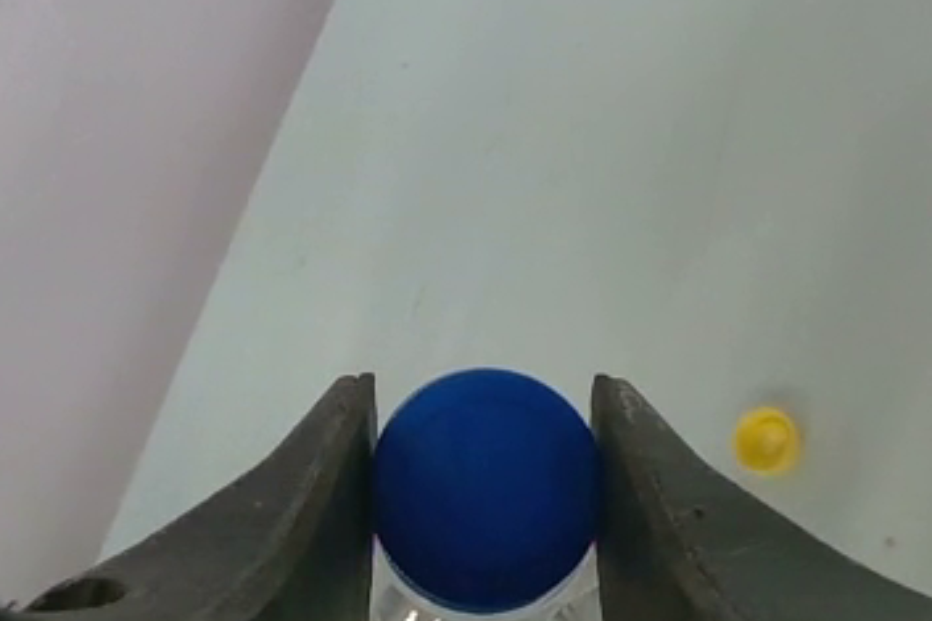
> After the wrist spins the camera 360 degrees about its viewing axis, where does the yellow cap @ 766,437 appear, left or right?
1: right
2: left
1
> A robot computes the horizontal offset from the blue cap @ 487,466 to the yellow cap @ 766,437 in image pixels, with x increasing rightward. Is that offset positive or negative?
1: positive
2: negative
1
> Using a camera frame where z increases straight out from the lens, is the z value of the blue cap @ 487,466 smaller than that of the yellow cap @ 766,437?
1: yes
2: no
1
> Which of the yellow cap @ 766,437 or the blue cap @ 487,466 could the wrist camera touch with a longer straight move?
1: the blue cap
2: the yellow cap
2
